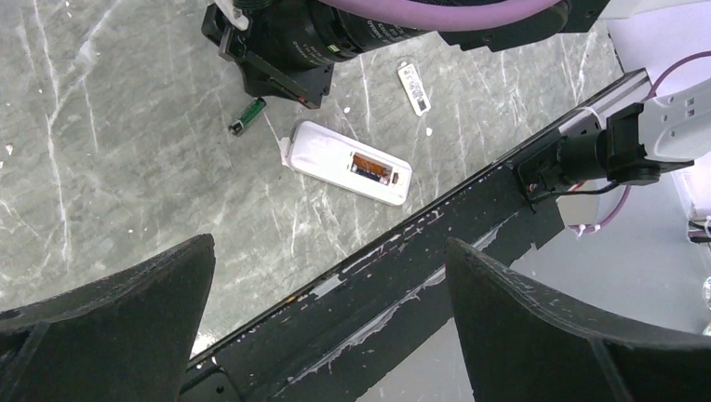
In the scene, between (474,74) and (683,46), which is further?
(683,46)

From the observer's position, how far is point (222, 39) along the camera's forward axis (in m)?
0.244

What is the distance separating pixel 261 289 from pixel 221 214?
0.078 metres

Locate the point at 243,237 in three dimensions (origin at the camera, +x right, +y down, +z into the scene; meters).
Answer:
(-0.102, 0.033, 0.361)

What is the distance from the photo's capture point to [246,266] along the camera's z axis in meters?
0.360

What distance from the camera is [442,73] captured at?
19.10 inches

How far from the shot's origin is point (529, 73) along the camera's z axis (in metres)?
0.560

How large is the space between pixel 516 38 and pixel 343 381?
1.087ft

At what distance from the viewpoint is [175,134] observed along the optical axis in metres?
0.341

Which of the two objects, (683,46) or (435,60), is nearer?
(435,60)

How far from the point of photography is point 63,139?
0.992ft

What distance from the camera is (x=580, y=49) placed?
0.619 metres

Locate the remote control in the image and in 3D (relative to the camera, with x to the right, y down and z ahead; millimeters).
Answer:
[349, 163], at (-6, -37, 392)

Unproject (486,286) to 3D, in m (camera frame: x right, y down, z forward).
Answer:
(0.034, 0.022, 0.106)

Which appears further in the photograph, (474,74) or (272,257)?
(474,74)

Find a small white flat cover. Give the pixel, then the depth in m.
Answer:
(413, 87), 0.457 m

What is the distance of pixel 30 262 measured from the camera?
287 mm

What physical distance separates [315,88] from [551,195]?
387 millimetres

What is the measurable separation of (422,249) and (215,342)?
0.765ft
